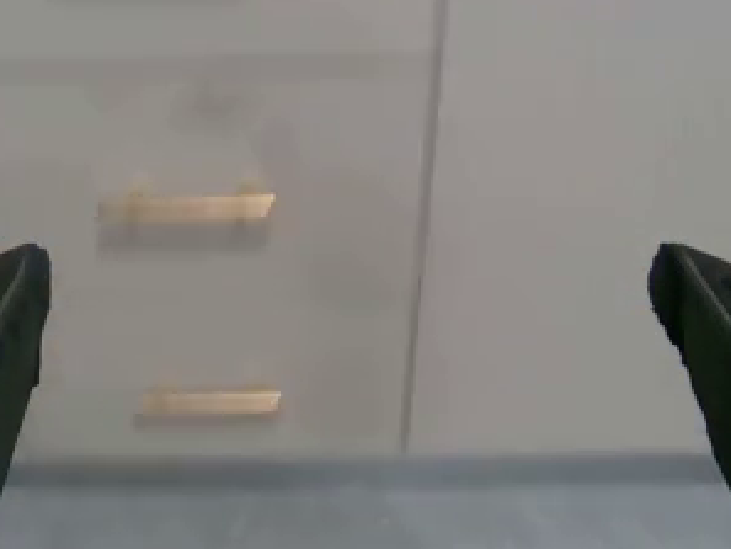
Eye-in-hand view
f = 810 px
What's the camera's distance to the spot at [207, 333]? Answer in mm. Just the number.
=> 796
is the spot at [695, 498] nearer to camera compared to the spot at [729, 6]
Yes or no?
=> no
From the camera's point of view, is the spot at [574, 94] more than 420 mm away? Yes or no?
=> yes
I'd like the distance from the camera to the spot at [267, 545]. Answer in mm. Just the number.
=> 933
